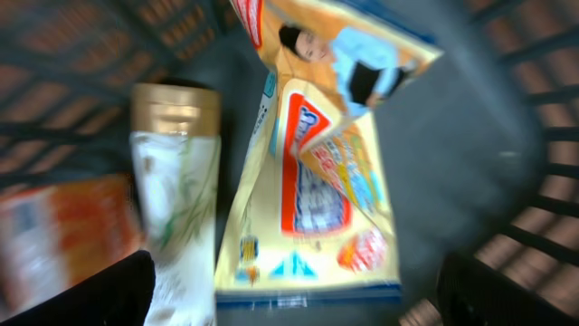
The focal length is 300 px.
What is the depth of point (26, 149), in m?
0.149
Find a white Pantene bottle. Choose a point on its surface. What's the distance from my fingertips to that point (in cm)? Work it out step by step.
Where the fingertips would meet: pixel (288, 267), depth ≈ 9.5 cm
White Pantene bottle: pixel (175, 140), depth ≈ 15.5 cm
Ahead = object depth - fingertip depth = 15.5 - 9.5 = 6.0 cm
Right of the fingertips ≈ -6.0 cm
Down from the fingertips ≈ -4.6 cm
Straight-line distance = √(ahead² + right² + down²) = √(6.0² + (-6.0)² + (-4.6)²) = 9.7 cm
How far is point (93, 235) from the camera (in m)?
0.147
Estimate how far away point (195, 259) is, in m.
0.178
